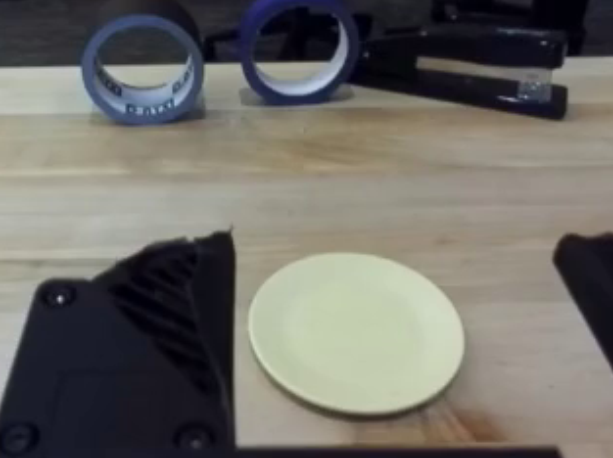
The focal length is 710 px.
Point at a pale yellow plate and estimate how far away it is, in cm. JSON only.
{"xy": [359, 333], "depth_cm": 38.8}
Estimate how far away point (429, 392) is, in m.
0.351
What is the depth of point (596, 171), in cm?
51.4
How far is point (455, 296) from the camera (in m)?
0.414
